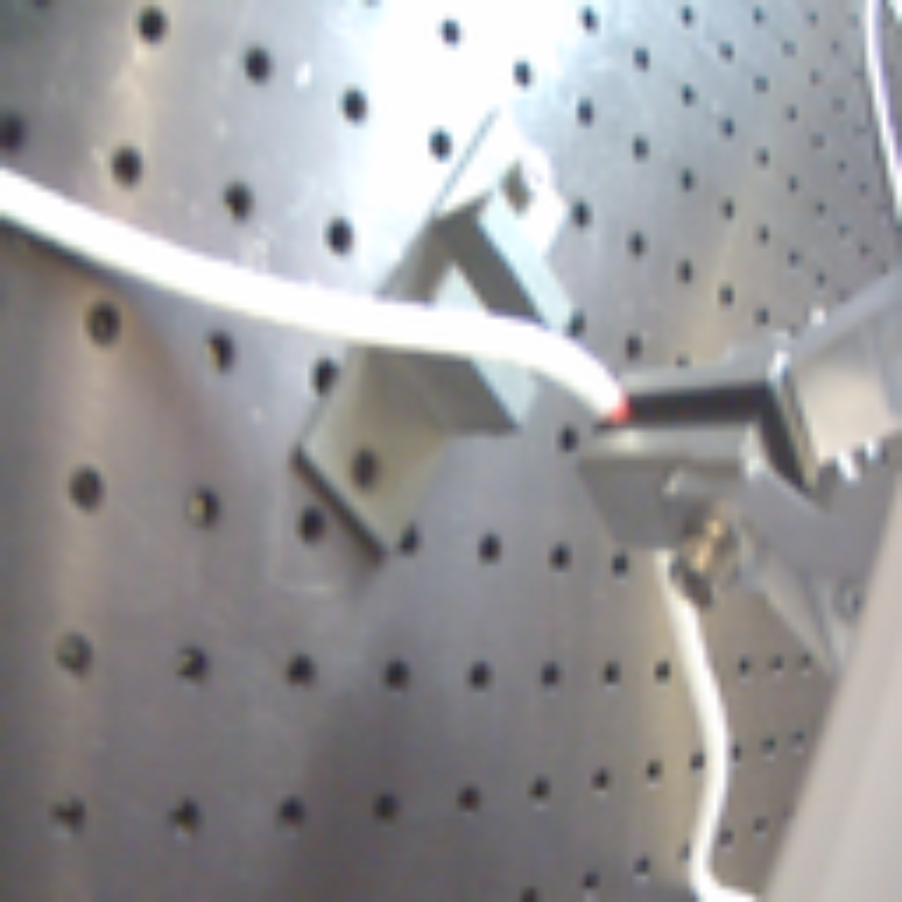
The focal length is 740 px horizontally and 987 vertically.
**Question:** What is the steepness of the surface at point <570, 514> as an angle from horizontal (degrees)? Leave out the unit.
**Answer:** 0

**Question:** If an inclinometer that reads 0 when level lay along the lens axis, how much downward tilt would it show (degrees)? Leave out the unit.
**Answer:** 55

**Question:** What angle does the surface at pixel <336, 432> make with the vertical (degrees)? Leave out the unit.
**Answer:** 89

